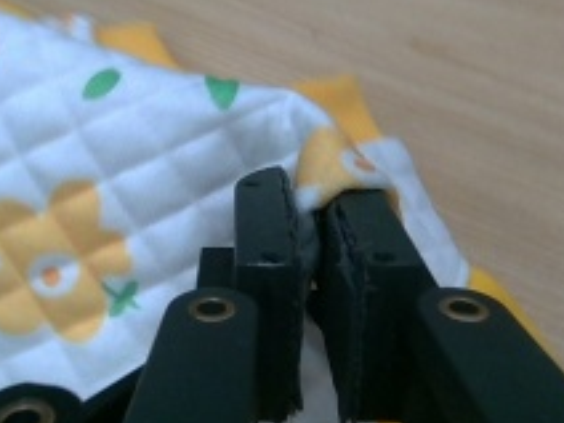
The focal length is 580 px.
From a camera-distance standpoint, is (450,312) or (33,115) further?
(33,115)

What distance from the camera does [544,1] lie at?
0.225m

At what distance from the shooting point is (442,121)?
7.72 inches

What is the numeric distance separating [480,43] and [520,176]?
0.198 feet

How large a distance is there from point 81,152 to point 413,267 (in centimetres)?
8.0

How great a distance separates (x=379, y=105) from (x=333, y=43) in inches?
1.37

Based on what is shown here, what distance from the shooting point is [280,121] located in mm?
110

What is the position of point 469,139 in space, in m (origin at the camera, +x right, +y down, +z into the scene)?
(0.061, -0.024, 0.191)

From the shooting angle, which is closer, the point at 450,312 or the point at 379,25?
the point at 450,312

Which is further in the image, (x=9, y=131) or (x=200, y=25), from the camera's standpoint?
(x=200, y=25)

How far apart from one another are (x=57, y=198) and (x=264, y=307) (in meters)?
0.071

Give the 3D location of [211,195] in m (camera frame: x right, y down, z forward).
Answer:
(-0.015, -0.003, 0.121)

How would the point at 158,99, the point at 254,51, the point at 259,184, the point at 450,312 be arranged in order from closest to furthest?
the point at 450,312
the point at 259,184
the point at 158,99
the point at 254,51

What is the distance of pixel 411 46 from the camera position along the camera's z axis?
216 millimetres

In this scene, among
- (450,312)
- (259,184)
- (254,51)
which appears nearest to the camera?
(450,312)

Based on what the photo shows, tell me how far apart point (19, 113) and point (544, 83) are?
16.9 centimetres

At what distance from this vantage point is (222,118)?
115 millimetres

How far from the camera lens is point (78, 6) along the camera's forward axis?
239 mm

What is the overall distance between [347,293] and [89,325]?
75 millimetres

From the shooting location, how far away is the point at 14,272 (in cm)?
13.2

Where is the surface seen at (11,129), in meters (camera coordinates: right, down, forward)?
(-0.060, -0.018, 0.125)

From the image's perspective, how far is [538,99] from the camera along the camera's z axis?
0.652ft

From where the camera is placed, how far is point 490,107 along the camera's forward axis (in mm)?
198
